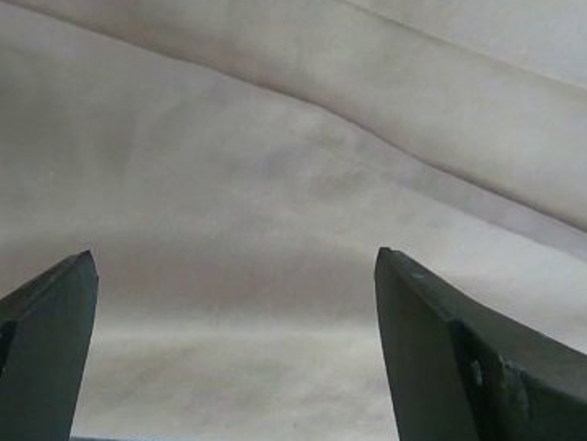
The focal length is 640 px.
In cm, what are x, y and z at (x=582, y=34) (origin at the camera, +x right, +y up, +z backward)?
(8.9, 5.8, -20.0)

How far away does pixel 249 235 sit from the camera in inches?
7.39

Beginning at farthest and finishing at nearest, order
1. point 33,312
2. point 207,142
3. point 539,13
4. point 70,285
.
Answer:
1. point 539,13
2. point 207,142
3. point 70,285
4. point 33,312

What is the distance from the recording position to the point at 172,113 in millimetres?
167

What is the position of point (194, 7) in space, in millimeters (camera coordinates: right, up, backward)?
(-26, 55, -160)

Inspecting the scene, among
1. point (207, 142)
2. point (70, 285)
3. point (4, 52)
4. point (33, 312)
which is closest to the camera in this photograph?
point (33, 312)

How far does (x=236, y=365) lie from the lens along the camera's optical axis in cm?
20.1

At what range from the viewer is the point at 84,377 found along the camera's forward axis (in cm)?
18.3

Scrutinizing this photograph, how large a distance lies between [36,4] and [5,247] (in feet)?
0.211

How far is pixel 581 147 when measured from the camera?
21.8cm

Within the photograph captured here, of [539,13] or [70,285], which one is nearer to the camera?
[70,285]

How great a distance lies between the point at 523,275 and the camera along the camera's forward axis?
0.218 metres

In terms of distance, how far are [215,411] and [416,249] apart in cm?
8.2

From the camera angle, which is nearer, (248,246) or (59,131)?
(59,131)

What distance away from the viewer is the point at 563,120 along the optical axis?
0.212m

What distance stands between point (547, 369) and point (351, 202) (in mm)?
113

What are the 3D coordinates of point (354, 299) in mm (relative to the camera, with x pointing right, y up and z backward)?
(19, -25, -207)

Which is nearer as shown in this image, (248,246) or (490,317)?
(490,317)

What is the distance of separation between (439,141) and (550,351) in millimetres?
117

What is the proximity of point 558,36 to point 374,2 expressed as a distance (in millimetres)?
63

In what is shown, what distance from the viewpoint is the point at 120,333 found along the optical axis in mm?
182

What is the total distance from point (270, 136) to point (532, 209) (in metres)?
0.098

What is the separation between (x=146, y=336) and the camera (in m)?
0.186
